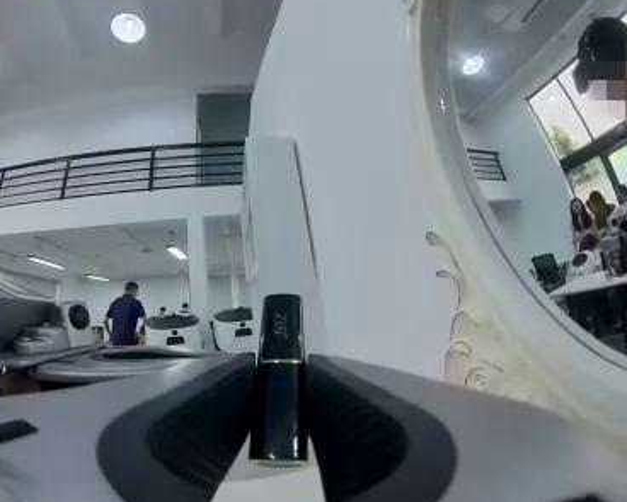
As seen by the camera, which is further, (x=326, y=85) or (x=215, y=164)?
(x=215, y=164)

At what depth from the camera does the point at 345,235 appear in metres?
0.79

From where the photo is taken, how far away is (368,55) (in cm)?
49.5

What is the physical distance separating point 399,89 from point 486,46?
0.19 meters

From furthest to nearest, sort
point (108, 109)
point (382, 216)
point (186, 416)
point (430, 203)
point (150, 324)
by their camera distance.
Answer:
1. point (108, 109)
2. point (150, 324)
3. point (382, 216)
4. point (430, 203)
5. point (186, 416)

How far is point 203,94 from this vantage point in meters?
4.08

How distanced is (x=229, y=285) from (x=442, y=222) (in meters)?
4.77

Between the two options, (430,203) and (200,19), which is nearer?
(430,203)

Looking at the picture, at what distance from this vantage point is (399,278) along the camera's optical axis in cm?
52.5

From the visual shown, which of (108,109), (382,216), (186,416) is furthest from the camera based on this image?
(108,109)

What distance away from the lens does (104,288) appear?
471.6cm

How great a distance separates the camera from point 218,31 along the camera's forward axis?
325.9 centimetres

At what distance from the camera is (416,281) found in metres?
0.47

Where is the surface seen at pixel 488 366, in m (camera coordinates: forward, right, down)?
(0.299, 0.230, 0.155)

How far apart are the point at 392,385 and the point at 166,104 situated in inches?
212.26

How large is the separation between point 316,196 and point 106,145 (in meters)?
4.55

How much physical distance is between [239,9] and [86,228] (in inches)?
170.87

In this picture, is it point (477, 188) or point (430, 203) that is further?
point (430, 203)

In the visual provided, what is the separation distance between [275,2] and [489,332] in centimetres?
497.1

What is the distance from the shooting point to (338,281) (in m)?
0.88

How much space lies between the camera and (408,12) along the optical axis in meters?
0.30

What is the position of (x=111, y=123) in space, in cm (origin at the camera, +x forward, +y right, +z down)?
(349.2, -364.9, -226.6)

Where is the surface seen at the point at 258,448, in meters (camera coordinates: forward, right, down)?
(0.089, -0.020, 0.079)
